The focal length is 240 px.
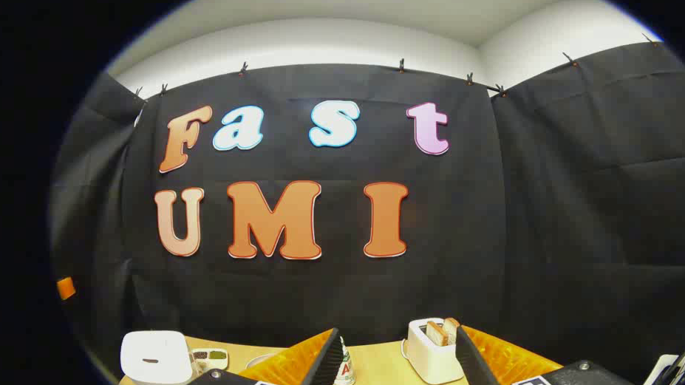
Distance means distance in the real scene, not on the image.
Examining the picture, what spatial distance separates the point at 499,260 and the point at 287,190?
0.948 metres

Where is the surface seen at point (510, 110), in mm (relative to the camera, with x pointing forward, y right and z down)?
(882, 768, -499)

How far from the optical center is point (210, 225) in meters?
0.826

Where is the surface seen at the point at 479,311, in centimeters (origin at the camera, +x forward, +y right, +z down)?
(79.0, 58.9, 58.8)

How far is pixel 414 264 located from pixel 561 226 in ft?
1.949

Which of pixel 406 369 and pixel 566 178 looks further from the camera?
pixel 566 178

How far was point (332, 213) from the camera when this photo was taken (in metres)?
0.855

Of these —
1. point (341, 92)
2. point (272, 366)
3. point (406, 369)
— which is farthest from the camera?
point (341, 92)

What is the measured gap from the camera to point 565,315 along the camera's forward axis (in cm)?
42.5

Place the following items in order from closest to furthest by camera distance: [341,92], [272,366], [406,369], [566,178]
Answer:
[272,366]
[406,369]
[566,178]
[341,92]

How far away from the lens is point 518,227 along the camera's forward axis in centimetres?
76.8

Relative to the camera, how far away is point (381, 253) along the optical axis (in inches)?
33.04

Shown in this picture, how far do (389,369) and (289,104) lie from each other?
114.7 cm

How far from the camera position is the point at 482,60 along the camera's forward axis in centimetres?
123.8

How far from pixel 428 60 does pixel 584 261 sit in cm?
137.0

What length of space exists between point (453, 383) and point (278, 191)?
903 millimetres

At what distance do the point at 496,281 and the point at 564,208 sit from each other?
1.612 feet

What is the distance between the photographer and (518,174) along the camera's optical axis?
814 millimetres

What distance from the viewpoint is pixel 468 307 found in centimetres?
79.8

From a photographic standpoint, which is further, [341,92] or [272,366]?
[341,92]

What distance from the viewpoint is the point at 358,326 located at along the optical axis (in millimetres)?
786

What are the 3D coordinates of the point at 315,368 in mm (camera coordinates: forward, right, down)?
(85, -19, 94)

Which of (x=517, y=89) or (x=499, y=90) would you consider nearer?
(x=517, y=89)
